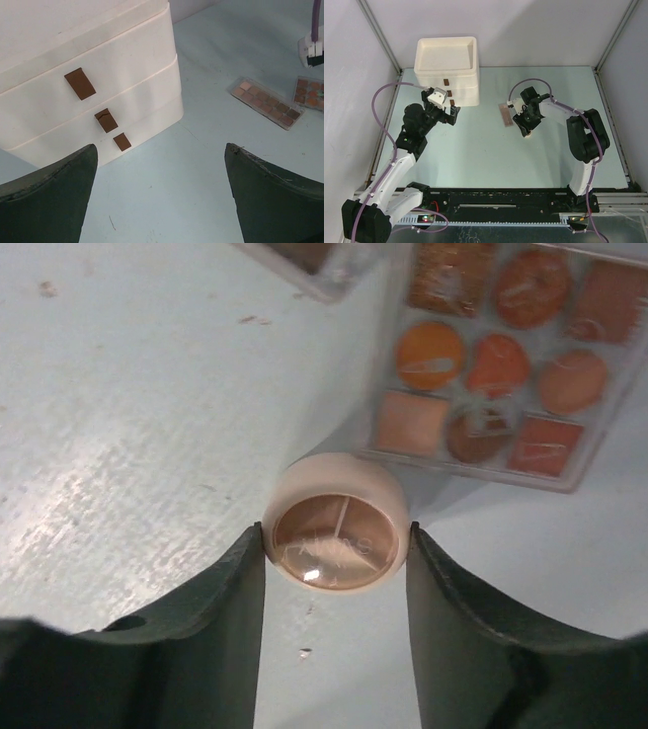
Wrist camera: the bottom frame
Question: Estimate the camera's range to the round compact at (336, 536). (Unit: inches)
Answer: Approximately 5.4 in

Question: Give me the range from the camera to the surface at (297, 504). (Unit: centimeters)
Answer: Approximately 13.2 cm

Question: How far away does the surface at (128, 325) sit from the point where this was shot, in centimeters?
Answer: Approximately 12.7 cm

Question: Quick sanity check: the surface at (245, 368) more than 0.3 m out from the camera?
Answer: No

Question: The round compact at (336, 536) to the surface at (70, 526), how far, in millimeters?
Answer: Approximately 110 mm

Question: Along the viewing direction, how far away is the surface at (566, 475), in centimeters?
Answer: Approximately 13.7 cm

